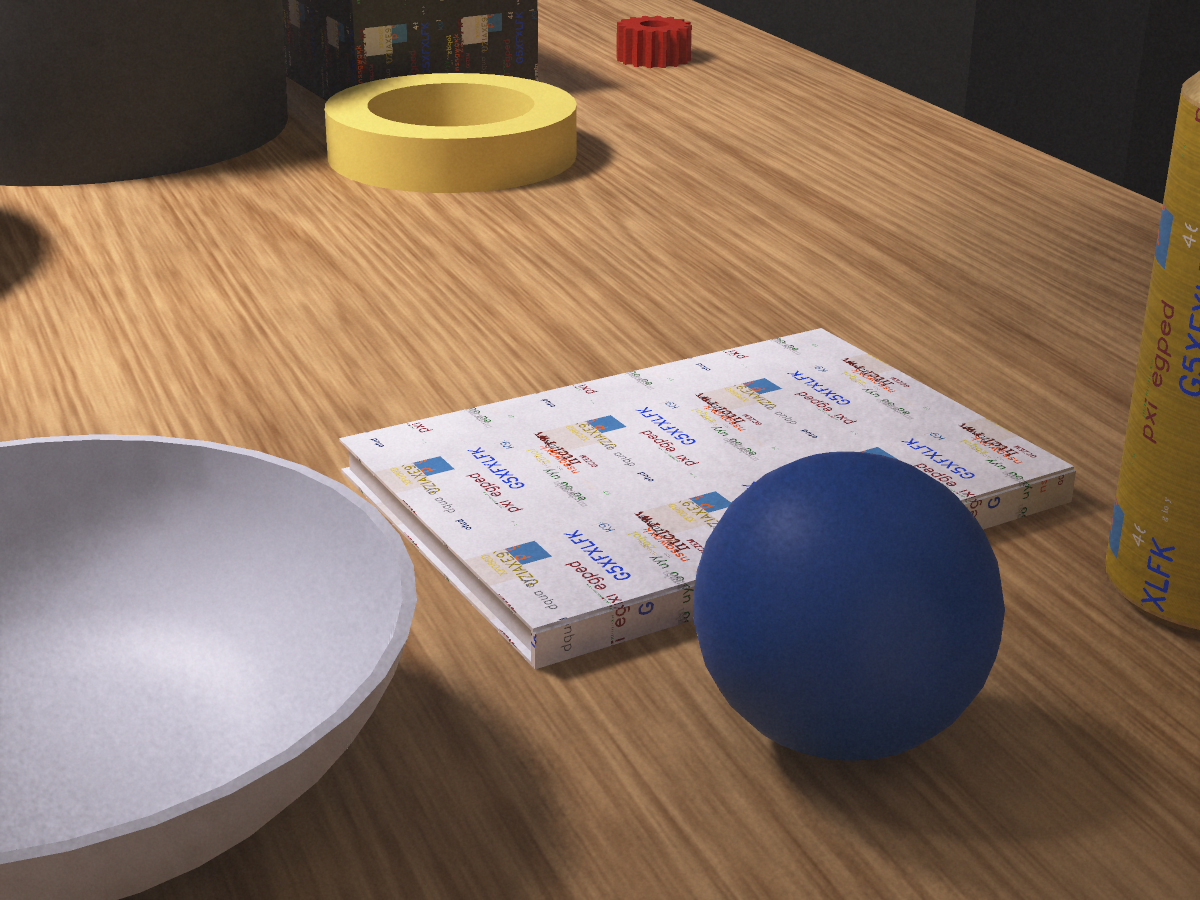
The difference in camera distance, the book at (653, 475) minus the ball at (848, 606), is 137 millimetres.
Along the camera's viewing axis, the gear at (654, 41) is 938 millimetres out.
The 3D distance between the ball at (848, 606) and the book at (653, 475) comes to 143 millimetres.
